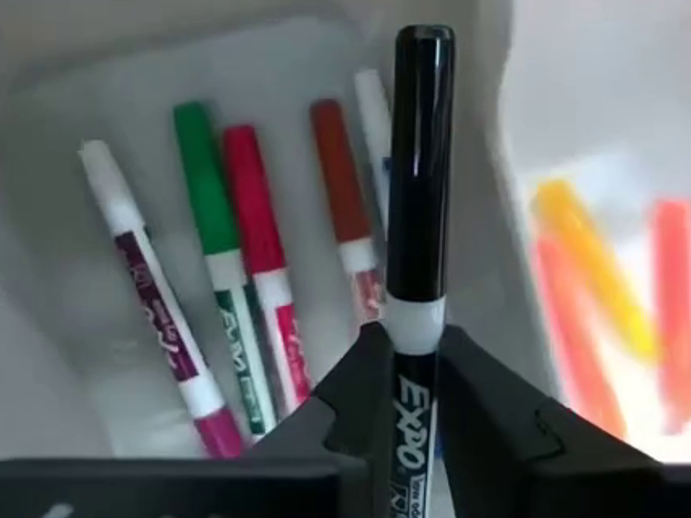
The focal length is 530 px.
(1) Guess how far point (167, 18) is from the lens.
Options: 0.09 m | 0.06 m | 0.15 m
Solution: 0.15 m
(2) What's the depth to the black marker @ (416, 212)?
Options: 0.09 m | 0.33 m | 0.17 m | 0.64 m
Solution: 0.09 m
(3) Not the pixel distance, the real one: how far is the black marker @ (416, 212) from the markers @ (240, 277)?
Options: 0.09 m | 0.19 m
Solution: 0.09 m
(4) Is point (492, 305) nearer the camera than point (520, 127), or is it the reverse?
Options: point (520, 127) | point (492, 305)
Solution: point (492, 305)
(5) What's the range from the camera to point (146, 271)?
Options: 0.31 m | 0.16 m | 0.04 m | 0.09 m
Solution: 0.16 m
(6) Which is the more faraway one, point (431, 295) or the markers @ (240, 277)?
Options: the markers @ (240, 277) | point (431, 295)
Solution: the markers @ (240, 277)
(7) Determine whether point (560, 107) is positioned at a distance of less than 0.14 m from the camera.
Options: No | Yes
Solution: No
(8) In three-dimensional space, how far apart are point (431, 295) and point (167, 18)?
Options: 0.45 m | 0.23 m | 0.91 m | 0.11 m
Solution: 0.11 m
